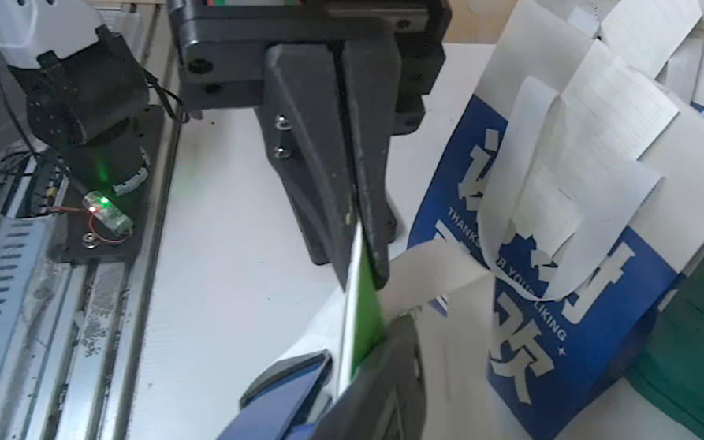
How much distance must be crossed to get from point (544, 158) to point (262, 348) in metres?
0.28

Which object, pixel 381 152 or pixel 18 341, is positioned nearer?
pixel 381 152

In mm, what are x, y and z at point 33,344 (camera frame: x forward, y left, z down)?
(490, 253, 95)

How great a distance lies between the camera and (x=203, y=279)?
0.53 m

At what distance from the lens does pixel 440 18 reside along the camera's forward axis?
231 millimetres

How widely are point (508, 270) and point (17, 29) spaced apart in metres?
0.42

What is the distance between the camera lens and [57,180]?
571 millimetres

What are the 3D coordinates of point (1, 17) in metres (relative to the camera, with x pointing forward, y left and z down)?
(0.460, 0.261, -0.144)

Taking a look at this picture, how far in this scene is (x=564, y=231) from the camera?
0.36m

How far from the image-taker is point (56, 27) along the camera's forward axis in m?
0.48

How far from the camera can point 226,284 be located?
52.8 cm

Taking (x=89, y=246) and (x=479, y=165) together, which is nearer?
(x=479, y=165)

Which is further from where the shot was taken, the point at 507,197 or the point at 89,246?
the point at 89,246

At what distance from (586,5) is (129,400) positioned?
1.584 feet

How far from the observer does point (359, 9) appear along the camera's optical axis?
21.5 centimetres

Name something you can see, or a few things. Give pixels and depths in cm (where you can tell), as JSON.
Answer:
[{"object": "white receipt", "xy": [455, 406]}, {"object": "navy-and-white bags", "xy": [537, 285], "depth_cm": 37.8}]

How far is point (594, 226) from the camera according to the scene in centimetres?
33.6

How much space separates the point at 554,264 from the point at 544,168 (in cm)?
6.7
